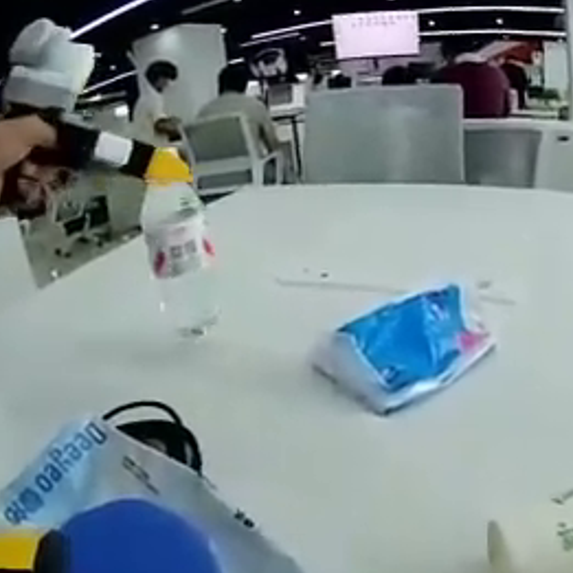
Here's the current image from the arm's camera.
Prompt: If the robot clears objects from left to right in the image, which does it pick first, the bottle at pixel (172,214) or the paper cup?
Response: the bottle

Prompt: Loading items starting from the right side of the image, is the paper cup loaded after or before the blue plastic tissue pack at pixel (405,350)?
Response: before

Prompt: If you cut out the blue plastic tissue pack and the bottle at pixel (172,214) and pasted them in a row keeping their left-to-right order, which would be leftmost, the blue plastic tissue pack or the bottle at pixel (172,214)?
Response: the bottle

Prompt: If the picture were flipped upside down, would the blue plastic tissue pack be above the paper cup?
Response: no

